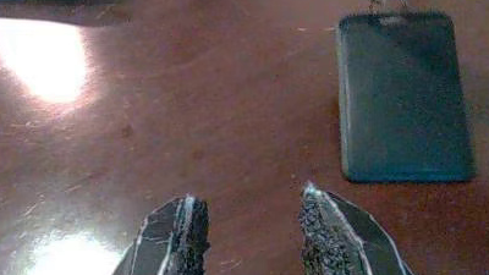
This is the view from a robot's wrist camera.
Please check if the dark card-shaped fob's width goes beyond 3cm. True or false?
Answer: True.
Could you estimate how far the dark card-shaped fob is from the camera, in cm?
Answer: 26.6
